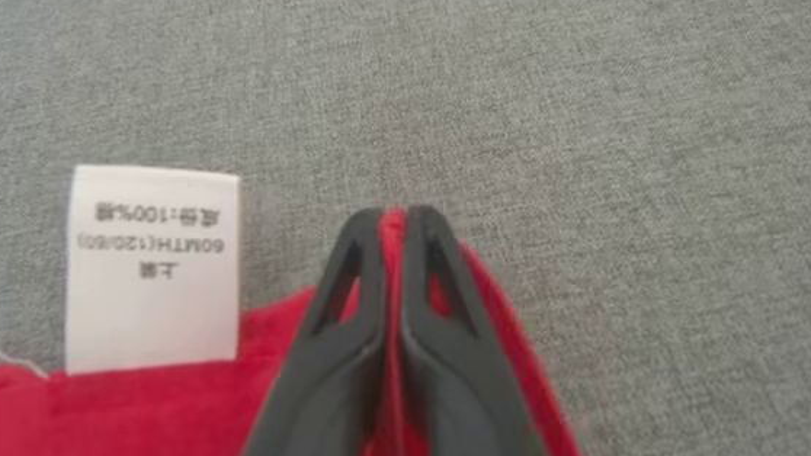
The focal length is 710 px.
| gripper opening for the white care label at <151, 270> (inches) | 0.9 |
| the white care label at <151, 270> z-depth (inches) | 4.0 |
